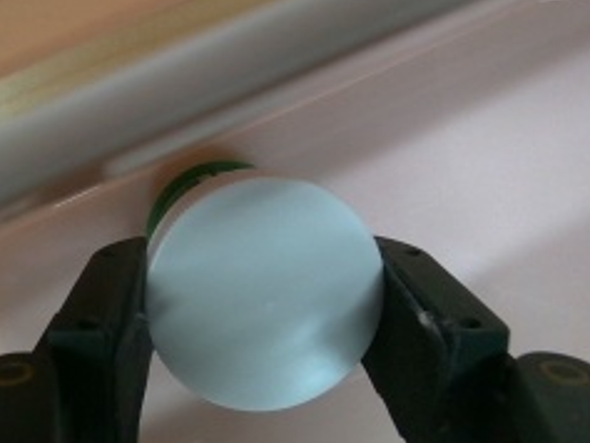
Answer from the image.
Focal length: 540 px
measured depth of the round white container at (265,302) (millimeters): 89
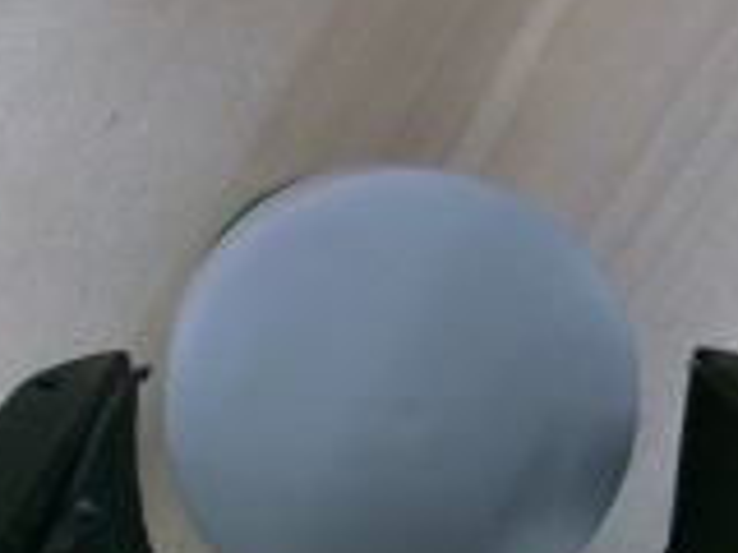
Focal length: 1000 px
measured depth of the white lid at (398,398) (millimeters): 89
